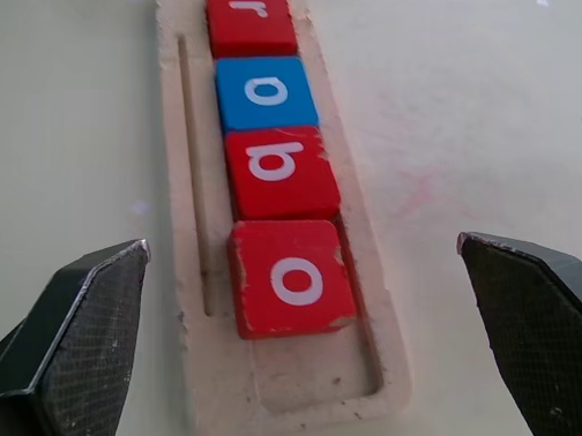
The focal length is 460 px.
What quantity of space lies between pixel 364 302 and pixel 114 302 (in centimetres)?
7.8

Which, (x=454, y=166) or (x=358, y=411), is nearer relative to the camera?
(x=358, y=411)

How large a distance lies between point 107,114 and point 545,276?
0.451ft

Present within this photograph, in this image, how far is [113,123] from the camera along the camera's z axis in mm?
152

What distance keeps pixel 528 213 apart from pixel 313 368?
97 millimetres

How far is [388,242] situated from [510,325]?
6.6 cm

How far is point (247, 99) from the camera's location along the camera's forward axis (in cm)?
15.3

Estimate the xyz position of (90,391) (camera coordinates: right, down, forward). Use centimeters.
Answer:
(-2.9, 2.5, 6.4)

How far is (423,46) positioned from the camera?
197 mm

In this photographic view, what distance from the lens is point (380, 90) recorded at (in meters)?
0.181

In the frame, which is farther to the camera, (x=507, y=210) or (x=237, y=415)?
(x=507, y=210)

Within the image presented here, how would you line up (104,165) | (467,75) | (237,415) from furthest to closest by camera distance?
1. (467,75)
2. (104,165)
3. (237,415)

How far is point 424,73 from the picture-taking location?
0.190m

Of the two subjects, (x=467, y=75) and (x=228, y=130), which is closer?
(x=228, y=130)

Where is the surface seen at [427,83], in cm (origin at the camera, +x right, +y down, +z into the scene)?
(5.5, -5.4, 18.7)

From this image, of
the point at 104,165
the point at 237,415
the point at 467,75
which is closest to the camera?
the point at 237,415

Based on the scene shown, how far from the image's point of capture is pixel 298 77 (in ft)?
0.531

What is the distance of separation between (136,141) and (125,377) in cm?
9.2

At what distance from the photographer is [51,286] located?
69 millimetres

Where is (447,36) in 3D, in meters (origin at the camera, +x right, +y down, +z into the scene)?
(0.068, -0.080, 0.202)

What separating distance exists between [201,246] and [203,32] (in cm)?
8.8

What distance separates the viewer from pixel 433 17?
0.206 metres

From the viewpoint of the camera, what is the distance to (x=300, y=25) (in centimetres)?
18.1
